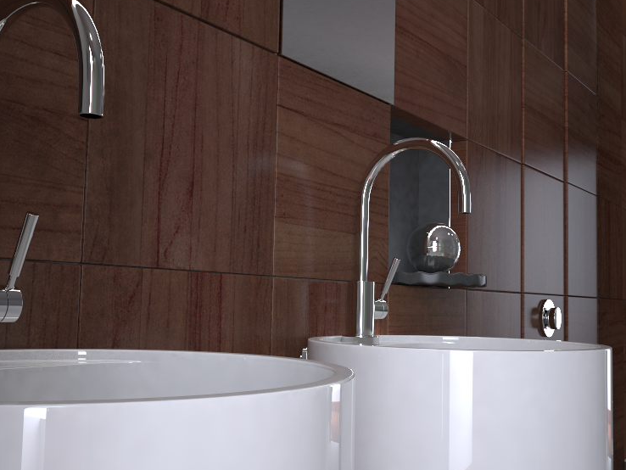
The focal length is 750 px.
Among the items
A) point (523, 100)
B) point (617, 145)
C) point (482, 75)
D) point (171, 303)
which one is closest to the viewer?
point (171, 303)

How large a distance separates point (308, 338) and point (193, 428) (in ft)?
2.24

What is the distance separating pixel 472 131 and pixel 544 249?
497mm

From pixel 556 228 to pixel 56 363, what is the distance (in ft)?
5.28

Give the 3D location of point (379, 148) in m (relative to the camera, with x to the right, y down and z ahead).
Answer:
(0.12, -0.15, 1.30)

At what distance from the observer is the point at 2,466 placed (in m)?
0.34

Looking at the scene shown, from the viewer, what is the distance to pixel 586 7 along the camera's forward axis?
2.29 m

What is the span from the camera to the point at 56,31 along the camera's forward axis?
0.79 meters

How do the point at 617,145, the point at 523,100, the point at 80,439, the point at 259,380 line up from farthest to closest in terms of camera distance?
the point at 617,145 → the point at 523,100 → the point at 259,380 → the point at 80,439

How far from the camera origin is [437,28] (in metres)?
1.50

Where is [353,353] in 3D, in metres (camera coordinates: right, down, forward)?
(0.05, 0.14, 0.91)

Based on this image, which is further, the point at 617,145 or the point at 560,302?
the point at 617,145

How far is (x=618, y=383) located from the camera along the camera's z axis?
2239mm

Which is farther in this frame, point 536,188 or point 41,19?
point 536,188

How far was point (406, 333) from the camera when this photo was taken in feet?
4.44

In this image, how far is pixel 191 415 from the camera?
0.37 m

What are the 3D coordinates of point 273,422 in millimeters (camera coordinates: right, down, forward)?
(-21, 101, 406)

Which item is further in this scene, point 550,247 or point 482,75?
point 550,247

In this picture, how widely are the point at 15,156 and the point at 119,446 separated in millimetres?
475

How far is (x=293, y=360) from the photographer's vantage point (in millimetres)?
652

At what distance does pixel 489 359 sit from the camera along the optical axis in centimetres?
84

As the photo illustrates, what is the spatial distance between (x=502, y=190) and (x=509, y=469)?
100 centimetres

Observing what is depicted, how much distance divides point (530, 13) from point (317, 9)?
96 cm
